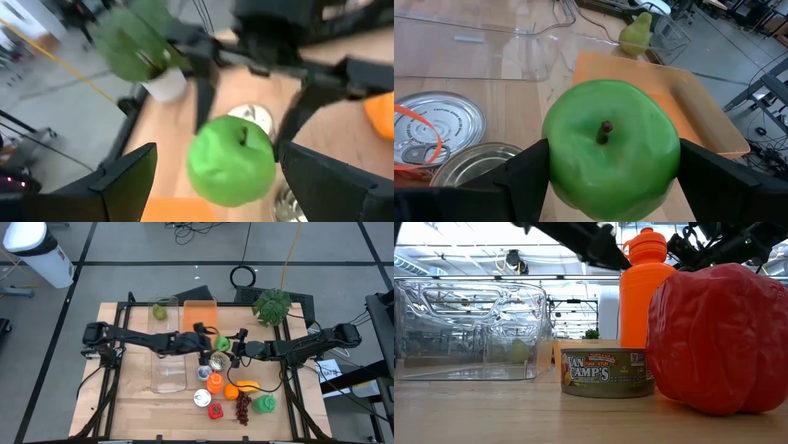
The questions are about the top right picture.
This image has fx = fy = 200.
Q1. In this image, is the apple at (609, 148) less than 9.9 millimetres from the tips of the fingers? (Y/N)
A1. N

